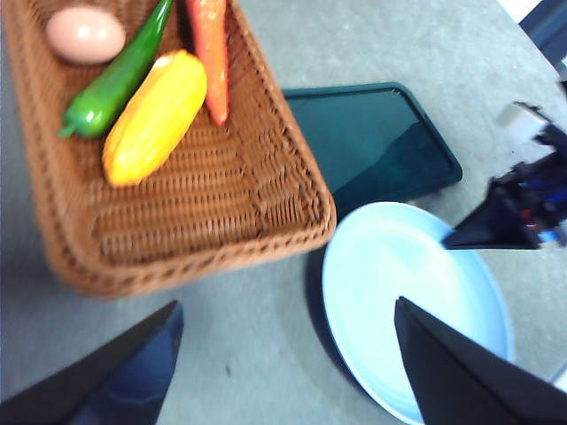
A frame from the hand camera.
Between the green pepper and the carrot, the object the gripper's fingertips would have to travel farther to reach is the carrot.
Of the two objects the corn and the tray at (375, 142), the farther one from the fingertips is the tray.
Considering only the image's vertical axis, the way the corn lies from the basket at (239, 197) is up.
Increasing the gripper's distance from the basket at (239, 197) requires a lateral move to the right.
